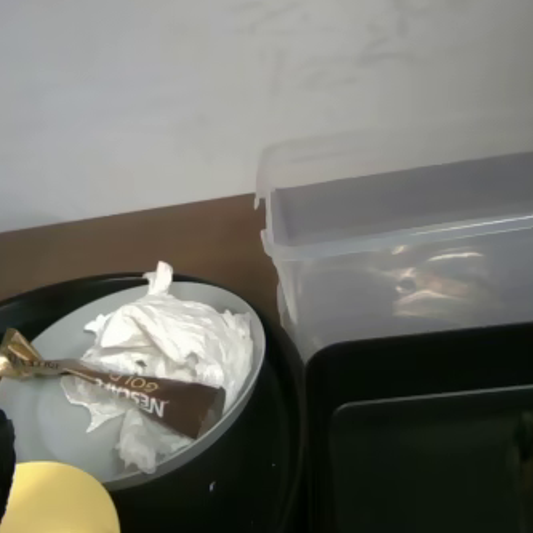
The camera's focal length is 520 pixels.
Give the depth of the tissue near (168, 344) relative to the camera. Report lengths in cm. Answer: about 33.5 cm
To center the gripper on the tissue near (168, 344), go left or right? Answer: left
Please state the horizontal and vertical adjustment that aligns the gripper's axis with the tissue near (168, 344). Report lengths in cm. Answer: left: 5.9 cm and down: 12.5 cm
